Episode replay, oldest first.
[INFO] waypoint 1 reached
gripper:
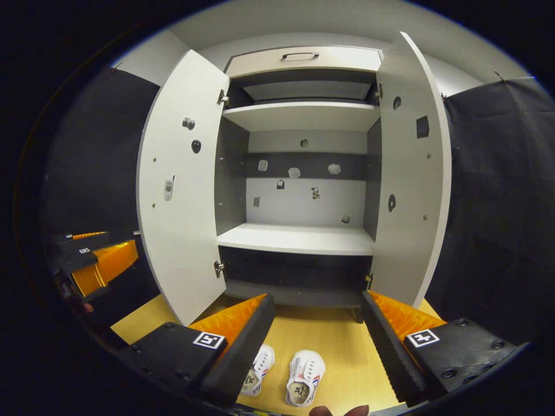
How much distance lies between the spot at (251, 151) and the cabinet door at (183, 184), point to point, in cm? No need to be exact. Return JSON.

{"answer_cm": 46}

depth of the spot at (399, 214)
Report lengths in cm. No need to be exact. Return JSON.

{"answer_cm": 30}

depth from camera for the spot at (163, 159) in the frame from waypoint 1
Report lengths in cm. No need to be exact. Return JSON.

{"answer_cm": 33}

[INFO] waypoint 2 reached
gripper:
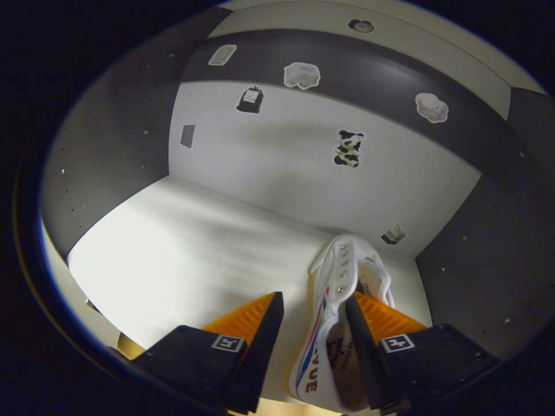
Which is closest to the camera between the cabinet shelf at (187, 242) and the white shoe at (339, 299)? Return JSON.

{"answer": "white shoe"}

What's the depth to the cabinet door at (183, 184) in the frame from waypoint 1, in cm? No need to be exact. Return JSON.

{"answer_cm": 40}

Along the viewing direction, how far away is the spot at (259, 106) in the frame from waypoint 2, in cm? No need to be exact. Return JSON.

{"answer_cm": 21}

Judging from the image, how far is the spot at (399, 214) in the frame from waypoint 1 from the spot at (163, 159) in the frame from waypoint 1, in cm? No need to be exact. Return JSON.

{"answer_cm": 50}

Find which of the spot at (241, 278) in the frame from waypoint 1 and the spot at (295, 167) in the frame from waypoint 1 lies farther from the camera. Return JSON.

{"answer": "spot at (295, 167) in the frame from waypoint 1"}

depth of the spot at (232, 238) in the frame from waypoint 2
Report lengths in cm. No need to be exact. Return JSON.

{"answer_cm": 24}

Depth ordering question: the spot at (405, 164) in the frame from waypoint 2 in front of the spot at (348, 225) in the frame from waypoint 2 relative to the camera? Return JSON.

{"answer": true}

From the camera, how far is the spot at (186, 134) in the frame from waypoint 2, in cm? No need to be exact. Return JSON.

{"answer_cm": 26}

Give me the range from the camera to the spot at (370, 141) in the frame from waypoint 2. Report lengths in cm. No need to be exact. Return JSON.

{"answer_cm": 20}

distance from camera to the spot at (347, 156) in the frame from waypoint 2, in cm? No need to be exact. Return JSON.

{"answer_cm": 22}

